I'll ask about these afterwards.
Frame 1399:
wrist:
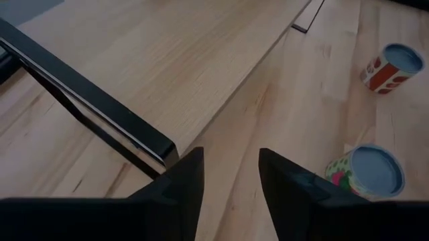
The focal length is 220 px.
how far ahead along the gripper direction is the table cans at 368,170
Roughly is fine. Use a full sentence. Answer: Along where the gripper points, the separation between its tips and the table cans at 368,170 is 0.13 metres.
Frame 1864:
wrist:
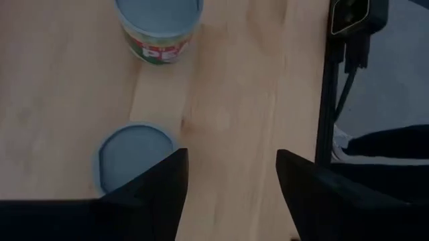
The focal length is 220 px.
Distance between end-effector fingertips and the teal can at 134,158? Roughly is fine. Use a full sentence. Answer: The Euclidean distance from the gripper fingertips to the teal can at 134,158 is 0.09 metres.
